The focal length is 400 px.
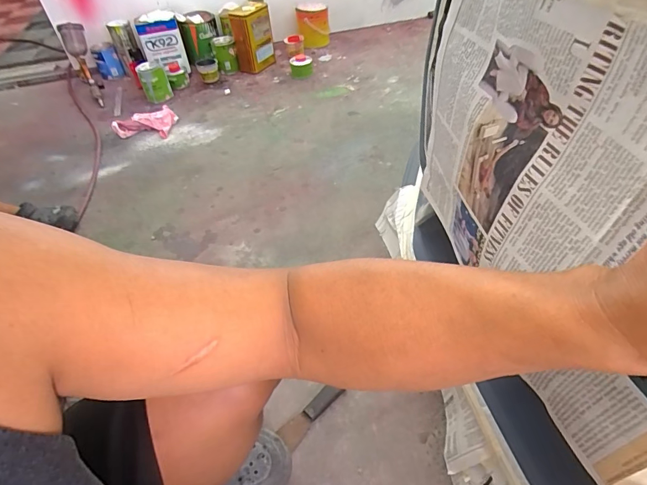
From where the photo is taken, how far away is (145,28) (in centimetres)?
165.1

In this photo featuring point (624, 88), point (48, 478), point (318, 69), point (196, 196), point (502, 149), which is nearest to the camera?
point (48, 478)

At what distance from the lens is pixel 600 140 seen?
26.9 cm

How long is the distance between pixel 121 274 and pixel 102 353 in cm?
4.2

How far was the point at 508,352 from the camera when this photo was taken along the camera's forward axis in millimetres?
205

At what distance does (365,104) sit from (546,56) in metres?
1.26

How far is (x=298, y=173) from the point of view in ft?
4.06

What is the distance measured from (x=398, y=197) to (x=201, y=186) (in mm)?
667

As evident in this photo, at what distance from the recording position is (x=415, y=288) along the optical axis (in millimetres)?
240

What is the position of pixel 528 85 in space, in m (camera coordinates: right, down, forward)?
(0.165, -0.126, 0.322)

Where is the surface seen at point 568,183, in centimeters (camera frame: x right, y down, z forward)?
(18.1, -4.4, 29.5)

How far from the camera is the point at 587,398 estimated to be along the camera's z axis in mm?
295

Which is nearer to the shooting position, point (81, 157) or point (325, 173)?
point (325, 173)

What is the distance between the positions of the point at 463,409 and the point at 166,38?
1771mm

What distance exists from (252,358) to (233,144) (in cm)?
121.1

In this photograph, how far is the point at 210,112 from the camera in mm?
1561

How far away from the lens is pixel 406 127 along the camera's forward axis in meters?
1.40

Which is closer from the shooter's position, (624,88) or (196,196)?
(624,88)

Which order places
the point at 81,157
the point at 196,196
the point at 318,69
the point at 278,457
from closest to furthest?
the point at 278,457, the point at 196,196, the point at 81,157, the point at 318,69

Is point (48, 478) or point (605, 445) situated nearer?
point (48, 478)

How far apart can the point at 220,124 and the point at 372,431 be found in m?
1.19

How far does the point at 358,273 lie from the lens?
0.26 meters

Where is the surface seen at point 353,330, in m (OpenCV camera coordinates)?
(0.019, 0.055, 0.250)
